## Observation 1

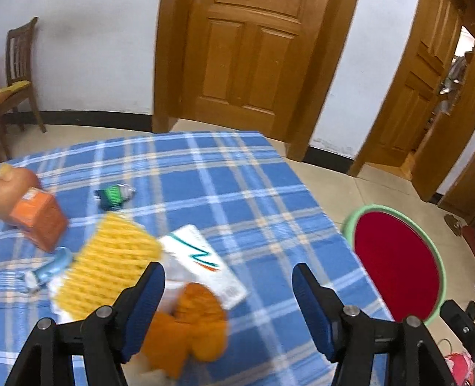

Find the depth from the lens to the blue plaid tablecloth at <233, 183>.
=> 30.6 cm
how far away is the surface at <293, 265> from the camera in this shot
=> 22.7 cm
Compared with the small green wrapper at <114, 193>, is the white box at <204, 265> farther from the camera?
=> no
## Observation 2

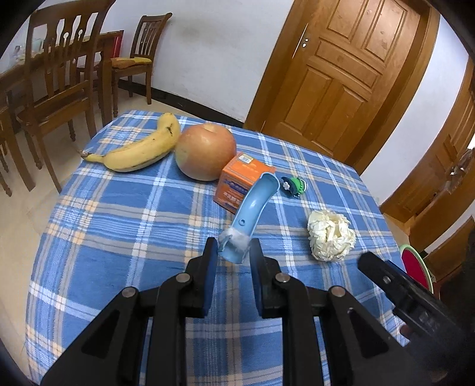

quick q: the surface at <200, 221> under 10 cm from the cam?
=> no
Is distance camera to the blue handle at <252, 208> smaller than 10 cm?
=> no
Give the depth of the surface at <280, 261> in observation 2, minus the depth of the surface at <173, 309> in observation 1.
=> 4.1 cm
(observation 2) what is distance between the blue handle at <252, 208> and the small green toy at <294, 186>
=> 12.7 cm
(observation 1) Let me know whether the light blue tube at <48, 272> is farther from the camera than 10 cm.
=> yes
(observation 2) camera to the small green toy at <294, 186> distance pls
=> 24.2 cm
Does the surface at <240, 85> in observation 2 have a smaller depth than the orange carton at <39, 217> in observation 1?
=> no
